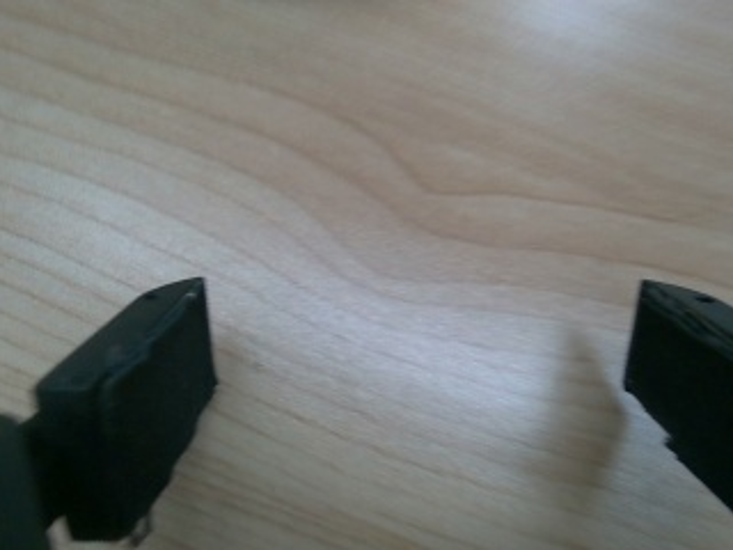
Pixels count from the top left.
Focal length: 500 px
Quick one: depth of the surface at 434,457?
9.9 cm

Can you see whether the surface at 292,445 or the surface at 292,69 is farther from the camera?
the surface at 292,69

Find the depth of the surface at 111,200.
11.8 cm

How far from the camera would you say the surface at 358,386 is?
10.3 cm

